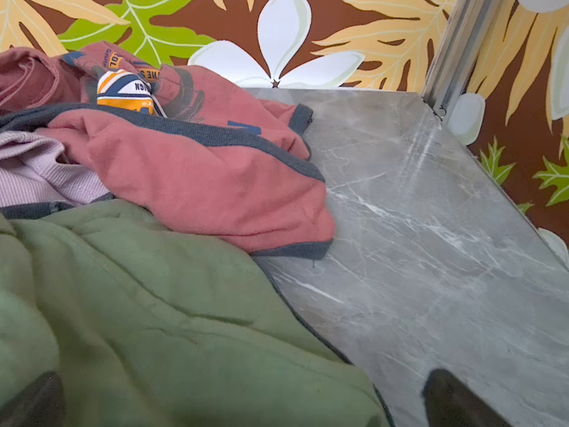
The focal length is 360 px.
I'd like the distance from the camera to the point at <115, 153>. Measure in cm.
Around 20.0 cm
Quick one: depth of the point at <537, 85>? Measure in cm.
Around 39.2 cm
Tell me the distance from the viewpoint to the point at <514, 126>. Measure in cm.
Around 42.3 cm
